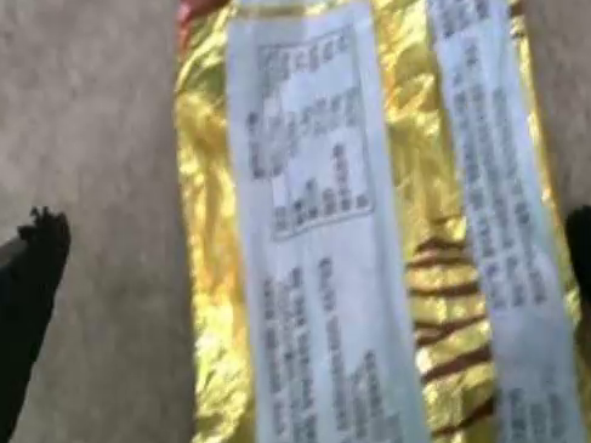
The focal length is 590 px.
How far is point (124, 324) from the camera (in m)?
0.14
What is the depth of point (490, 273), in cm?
11.0
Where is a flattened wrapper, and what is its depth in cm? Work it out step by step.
Pixel: (358, 283)
Endpoints: (186, 220), (555, 202)
Apparent span = sqrt((555 - 186)^2 + (220 - 202)^2) = 369 px
Actual span ≈ 7.4 cm
Depth = focal length * actual span / apparent span = 590 * 7.4 / 369 = 11.8 cm
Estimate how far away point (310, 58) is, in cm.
12.6
